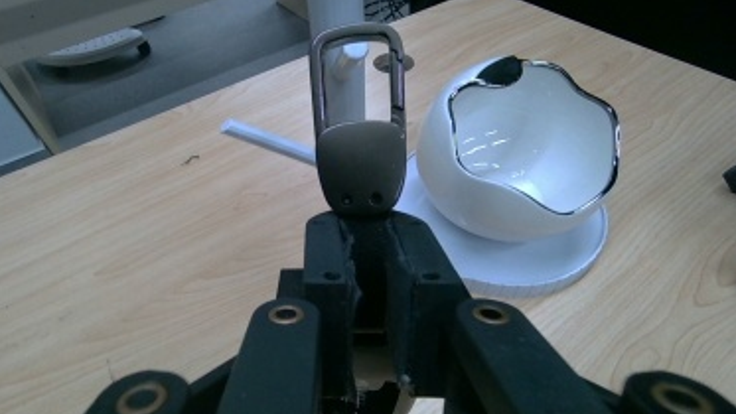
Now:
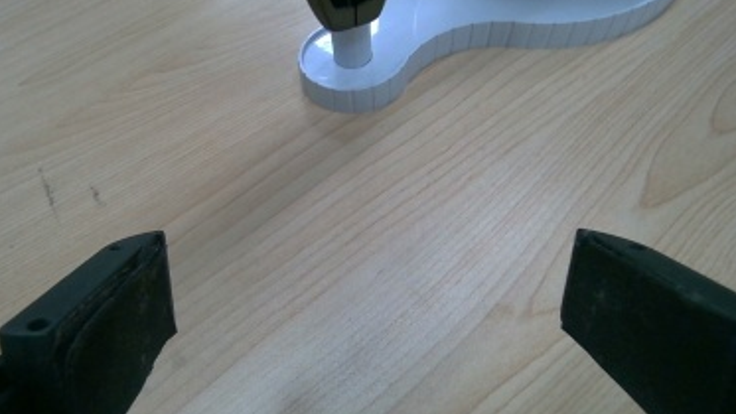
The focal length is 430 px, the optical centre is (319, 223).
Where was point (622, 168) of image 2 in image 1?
out of view
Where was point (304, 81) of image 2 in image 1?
hidden
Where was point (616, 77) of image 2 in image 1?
[548, 330]
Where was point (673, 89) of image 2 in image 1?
[588, 346]
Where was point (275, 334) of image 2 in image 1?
out of view
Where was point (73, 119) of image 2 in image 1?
[136, 315]
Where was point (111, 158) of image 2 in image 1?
[164, 357]
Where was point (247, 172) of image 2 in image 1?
hidden
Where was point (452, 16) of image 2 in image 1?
hidden
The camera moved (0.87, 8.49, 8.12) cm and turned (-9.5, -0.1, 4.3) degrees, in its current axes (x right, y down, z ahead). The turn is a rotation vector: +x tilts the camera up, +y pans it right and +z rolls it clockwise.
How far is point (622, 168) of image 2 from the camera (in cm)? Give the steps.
Match in image 1: out of view, so can't triangulate
Depth by eye ~ 18.6 cm
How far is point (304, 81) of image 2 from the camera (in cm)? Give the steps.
Match in image 1: hidden, so can't triangulate
Depth by eye ~ 22.5 cm
